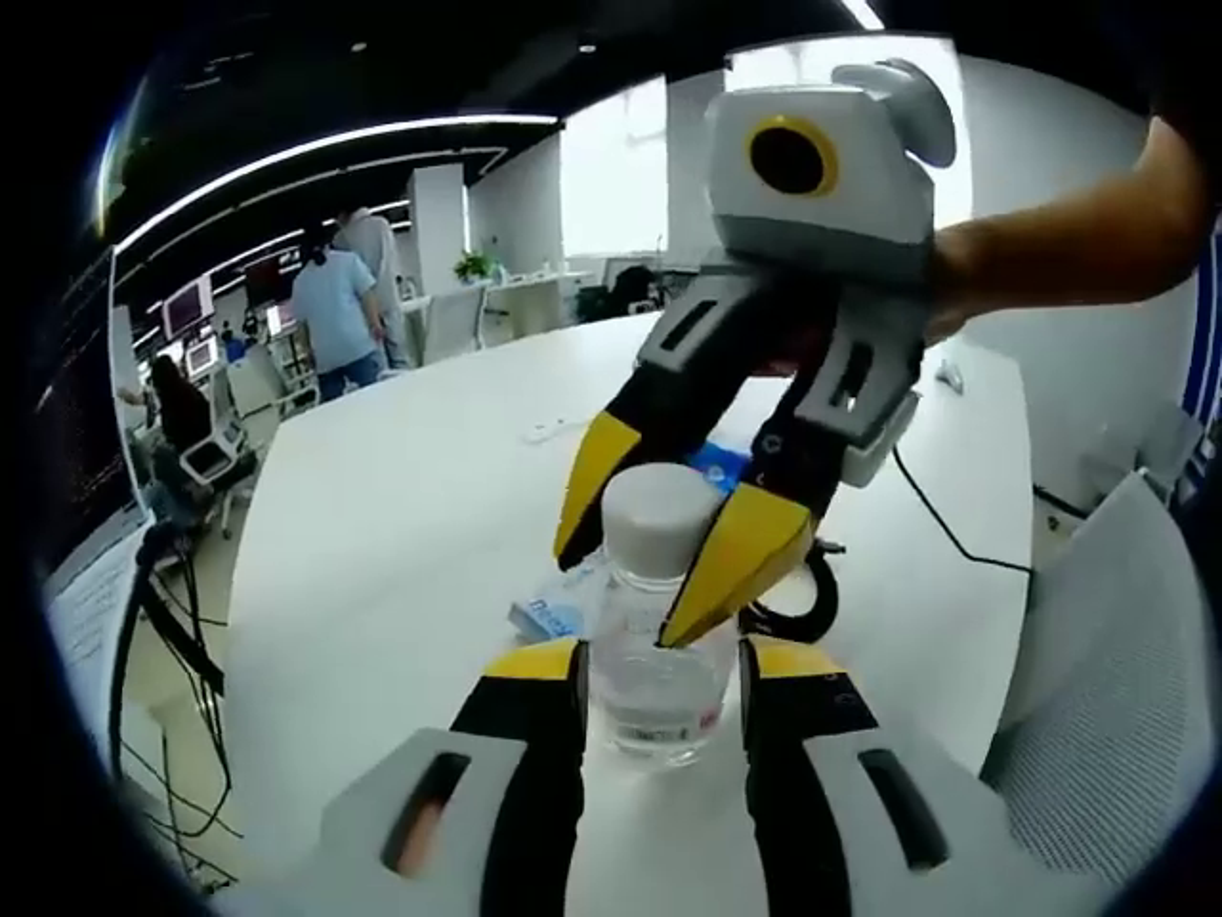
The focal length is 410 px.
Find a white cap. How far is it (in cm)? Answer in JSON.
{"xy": [659, 507], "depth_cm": 10.2}
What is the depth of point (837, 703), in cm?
7.0
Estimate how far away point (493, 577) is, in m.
0.32
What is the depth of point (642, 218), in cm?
327.1
